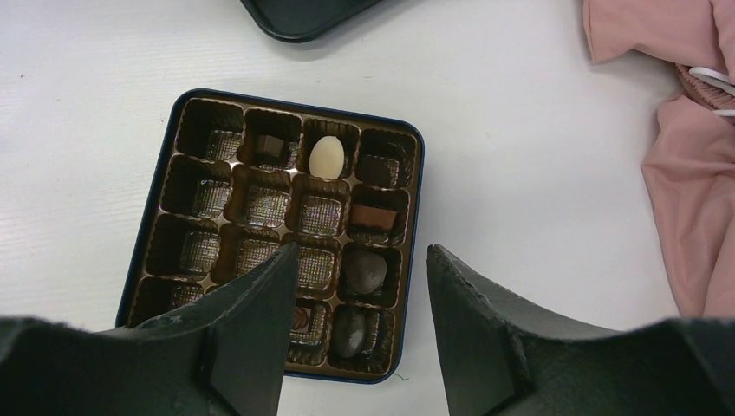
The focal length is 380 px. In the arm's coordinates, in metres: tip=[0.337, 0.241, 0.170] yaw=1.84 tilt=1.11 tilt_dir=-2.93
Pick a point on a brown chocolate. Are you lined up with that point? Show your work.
Brown chocolate: pixel (368, 217)
Spot straight below the gripper: (344, 268)
Gap right in the picture ~ 0.019 m
Gap up in the picture ~ 0.040 m
Picture right, in the arm's axes = (cos(yaw), sin(yaw)) = (cos(1.84), sin(1.84)) = (-0.266, 0.964)
Picture up, in the arm's axes = (-sin(yaw), cos(yaw)) = (-0.964, -0.266)
Move = gap right * picture right + gap up * picture up = 0.019 * (-0.266, 0.964) + 0.040 * (-0.964, -0.266) = (-0.044, 0.008) m
Target = tip + move = (0.337, 0.241) + (-0.044, 0.008) = (0.293, 0.249) m
Distance to move = sqrt((-0.044)**2 + 0.008**2) = 0.045 m
Lined up (within 0.02 m)? 0.045 >= 0.02, so no
